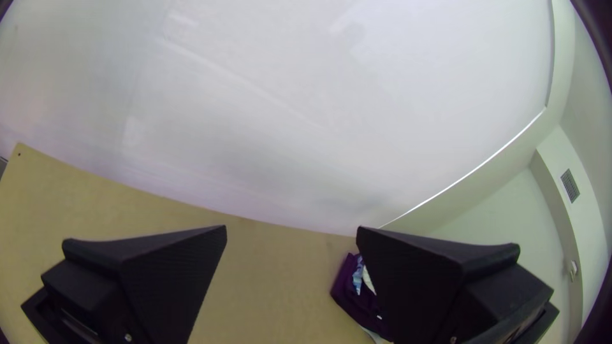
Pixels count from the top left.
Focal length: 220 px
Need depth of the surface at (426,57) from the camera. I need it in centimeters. Approx. 35.9 cm
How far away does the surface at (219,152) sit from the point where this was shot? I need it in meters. Approx. 0.491 m
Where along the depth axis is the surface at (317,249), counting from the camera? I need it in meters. Approx. 0.632 m
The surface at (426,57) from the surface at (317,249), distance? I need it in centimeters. Approx. 59.3 cm
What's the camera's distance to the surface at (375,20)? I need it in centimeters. Approx. 29.3 cm
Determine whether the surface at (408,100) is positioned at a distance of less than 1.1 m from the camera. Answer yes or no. Yes
